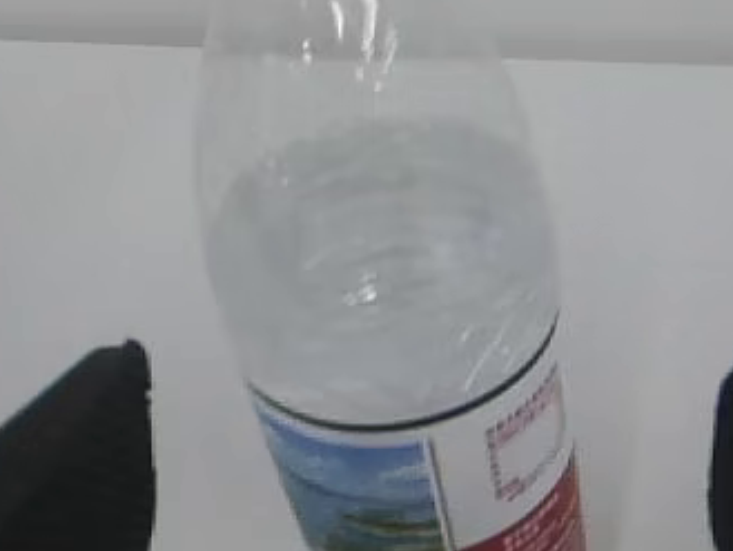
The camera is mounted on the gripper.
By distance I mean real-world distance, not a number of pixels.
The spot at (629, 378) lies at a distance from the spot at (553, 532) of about 144 mm.
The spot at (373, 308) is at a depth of 193 mm.
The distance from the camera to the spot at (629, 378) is 370 mm.
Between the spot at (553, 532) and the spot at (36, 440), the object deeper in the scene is the spot at (553, 532).
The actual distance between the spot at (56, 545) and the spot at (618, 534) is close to 255 mm.
